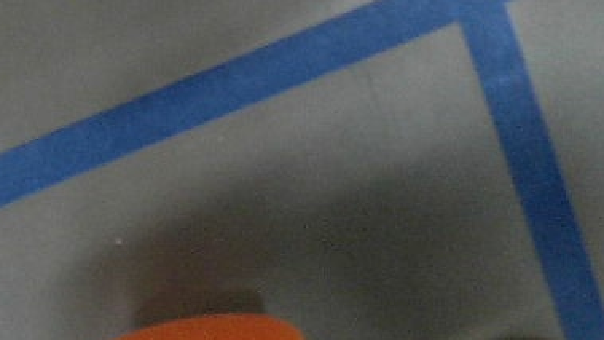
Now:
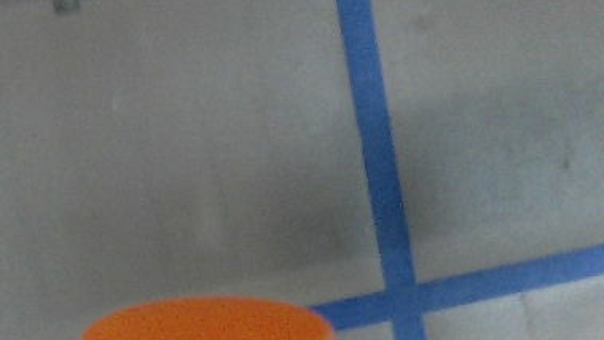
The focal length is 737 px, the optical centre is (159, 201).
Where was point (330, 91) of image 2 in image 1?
out of view
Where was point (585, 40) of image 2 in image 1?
out of view
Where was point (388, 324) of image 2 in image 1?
[455, 28]
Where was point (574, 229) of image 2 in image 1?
out of view
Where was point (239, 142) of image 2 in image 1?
out of view
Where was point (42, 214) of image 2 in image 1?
out of view
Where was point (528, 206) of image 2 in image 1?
out of view
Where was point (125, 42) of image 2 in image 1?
out of view
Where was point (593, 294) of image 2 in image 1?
out of view
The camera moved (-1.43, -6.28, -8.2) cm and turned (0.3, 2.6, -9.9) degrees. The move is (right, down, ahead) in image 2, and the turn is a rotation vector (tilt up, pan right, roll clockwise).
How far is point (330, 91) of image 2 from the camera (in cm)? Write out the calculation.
Match in image 1: out of view, so can't triangulate
Estimated depth: about 22.3 cm
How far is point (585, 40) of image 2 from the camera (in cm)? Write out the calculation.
Match in image 1: out of view, so can't triangulate
Estimated depth: about 22.5 cm
